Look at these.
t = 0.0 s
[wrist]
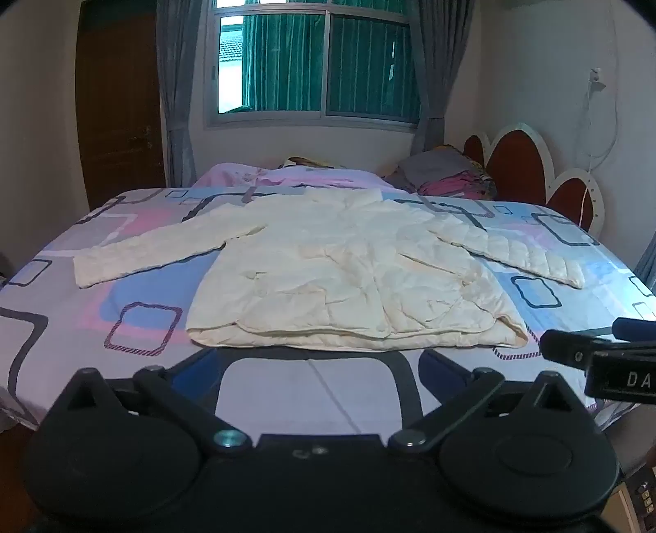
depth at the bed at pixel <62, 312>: 39.1 cm.
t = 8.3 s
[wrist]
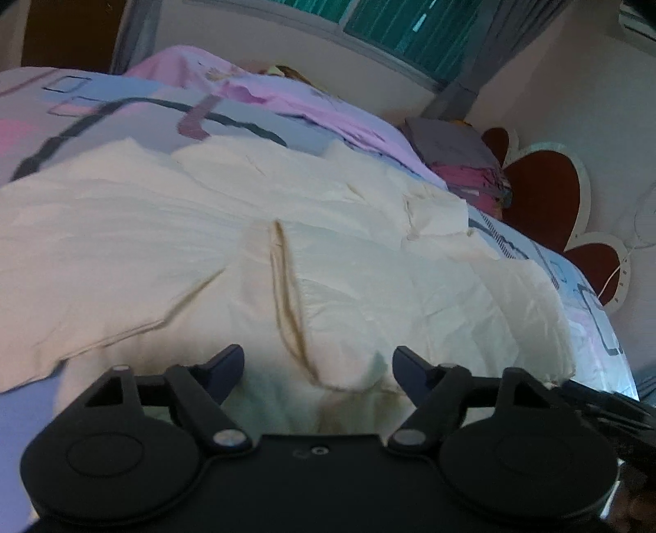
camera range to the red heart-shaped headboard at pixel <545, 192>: 120.8 cm.
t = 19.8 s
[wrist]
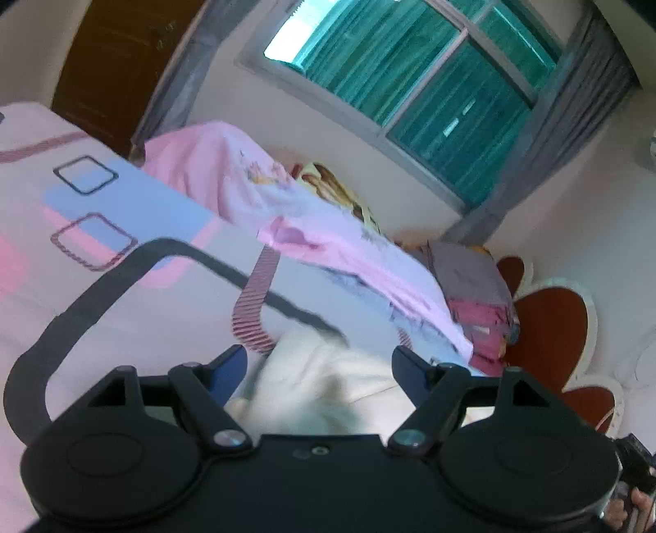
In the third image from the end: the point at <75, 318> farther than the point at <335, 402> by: 6.4 cm.
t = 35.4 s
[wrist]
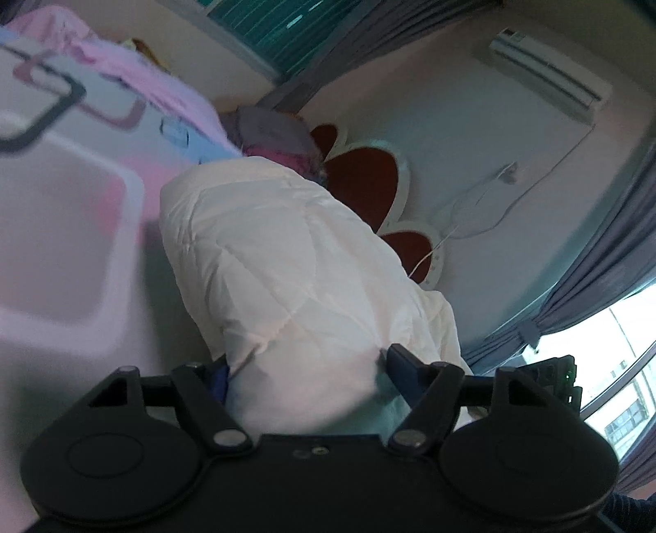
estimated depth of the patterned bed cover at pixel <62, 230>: 18.2 cm.
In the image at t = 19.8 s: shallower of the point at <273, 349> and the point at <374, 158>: The point at <273, 349>.
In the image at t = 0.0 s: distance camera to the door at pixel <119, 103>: 166.0 cm.
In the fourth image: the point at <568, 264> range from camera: 100.4 cm.
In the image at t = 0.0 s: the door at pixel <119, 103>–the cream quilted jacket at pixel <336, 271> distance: 233.1 cm.
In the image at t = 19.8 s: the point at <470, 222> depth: 167.6 cm.
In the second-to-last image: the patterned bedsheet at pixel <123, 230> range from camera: 25.2 cm.
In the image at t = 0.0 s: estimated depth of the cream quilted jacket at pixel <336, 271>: 50.9 cm.
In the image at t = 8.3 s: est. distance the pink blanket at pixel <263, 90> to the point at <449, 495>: 65.0 cm.
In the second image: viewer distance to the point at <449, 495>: 4.2 cm.
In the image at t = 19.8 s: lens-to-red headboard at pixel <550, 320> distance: 126.1 cm.
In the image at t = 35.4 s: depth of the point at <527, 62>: 111.4 cm.
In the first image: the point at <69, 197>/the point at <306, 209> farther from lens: The point at <69, 197>.
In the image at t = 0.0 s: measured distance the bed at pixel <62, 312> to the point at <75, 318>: 4.7 cm.
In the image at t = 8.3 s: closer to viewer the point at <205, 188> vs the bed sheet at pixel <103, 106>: The point at <205, 188>.
